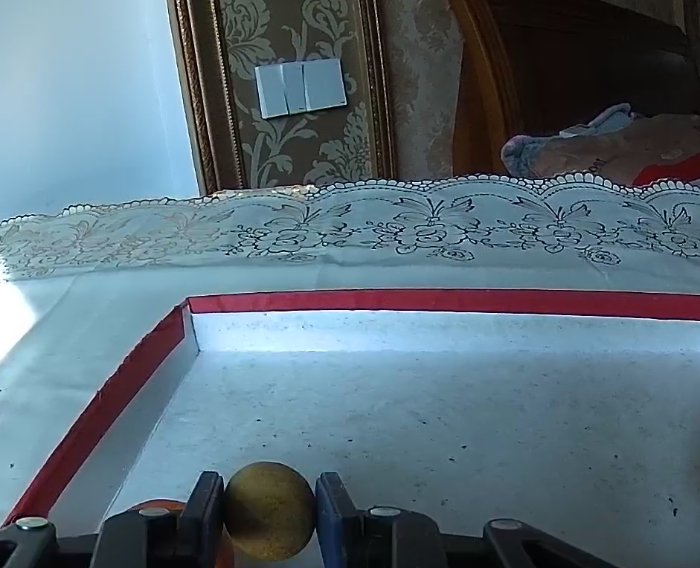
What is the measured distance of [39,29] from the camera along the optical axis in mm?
679

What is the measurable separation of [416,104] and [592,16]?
2.669 ft

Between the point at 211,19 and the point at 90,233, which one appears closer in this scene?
the point at 90,233

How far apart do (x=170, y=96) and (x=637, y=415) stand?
79.0cm

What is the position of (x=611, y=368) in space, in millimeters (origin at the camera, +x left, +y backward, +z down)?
(-140, -270, 40)

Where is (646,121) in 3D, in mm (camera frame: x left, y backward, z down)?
(-860, -1393, -482)

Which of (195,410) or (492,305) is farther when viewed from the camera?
(492,305)

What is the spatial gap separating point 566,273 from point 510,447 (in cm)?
19.4

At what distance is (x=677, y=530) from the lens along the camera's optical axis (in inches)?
6.80

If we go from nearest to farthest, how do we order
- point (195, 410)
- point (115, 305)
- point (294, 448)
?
point (294, 448) < point (195, 410) < point (115, 305)

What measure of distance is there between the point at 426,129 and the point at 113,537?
47.46 inches

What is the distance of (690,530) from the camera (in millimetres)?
171

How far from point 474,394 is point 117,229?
43.1 centimetres

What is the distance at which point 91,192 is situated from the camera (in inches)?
31.92

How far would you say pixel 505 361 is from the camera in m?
0.28

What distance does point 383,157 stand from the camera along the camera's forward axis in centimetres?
108.1

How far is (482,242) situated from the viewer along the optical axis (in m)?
0.45

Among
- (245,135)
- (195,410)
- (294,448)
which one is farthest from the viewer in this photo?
(245,135)

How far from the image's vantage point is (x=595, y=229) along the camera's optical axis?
0.47 m

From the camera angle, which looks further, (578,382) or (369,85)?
(369,85)

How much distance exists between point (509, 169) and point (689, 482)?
1.02 meters

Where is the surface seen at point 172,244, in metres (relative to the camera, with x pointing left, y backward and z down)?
(0.161, -0.493, -0.038)

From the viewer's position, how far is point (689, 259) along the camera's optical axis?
403 mm
